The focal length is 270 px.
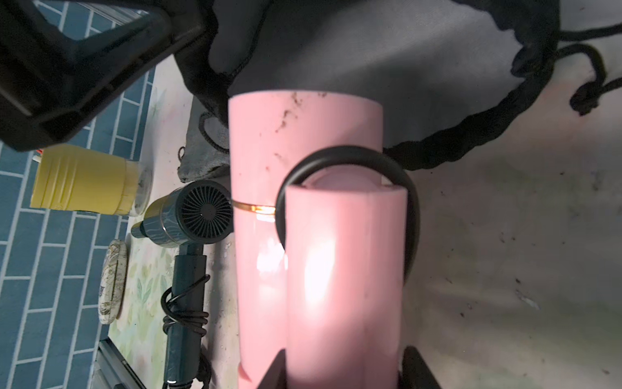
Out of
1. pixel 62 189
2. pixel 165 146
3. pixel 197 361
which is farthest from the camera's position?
pixel 165 146

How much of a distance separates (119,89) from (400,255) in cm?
14.7

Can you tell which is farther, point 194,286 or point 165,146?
point 165,146

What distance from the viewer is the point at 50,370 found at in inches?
25.16

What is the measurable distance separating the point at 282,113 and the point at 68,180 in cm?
58.9

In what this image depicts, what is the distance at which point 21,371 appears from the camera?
2.009 ft

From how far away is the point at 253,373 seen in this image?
0.094 m

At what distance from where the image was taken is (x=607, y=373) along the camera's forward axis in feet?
0.336

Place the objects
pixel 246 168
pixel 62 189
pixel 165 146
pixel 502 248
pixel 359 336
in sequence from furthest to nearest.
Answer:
pixel 165 146 → pixel 62 189 → pixel 502 248 → pixel 246 168 → pixel 359 336

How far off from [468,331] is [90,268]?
2.654 ft

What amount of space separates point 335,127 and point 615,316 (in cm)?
14.2

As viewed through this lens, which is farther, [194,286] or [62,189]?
[62,189]

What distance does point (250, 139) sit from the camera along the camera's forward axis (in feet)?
0.293

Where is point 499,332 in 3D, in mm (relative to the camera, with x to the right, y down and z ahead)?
(99, 67, 133)

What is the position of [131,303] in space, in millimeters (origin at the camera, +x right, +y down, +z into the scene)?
(-347, 201, 578)

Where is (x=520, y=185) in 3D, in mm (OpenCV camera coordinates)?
(113, -5, 137)

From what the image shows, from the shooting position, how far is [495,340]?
13.4 cm

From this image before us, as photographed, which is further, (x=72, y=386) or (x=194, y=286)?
(x=72, y=386)

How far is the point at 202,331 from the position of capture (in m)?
0.314

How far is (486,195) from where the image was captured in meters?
0.148

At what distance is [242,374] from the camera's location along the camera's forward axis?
3.92 inches

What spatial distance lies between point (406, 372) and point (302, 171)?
0.209 feet

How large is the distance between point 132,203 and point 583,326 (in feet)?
2.223
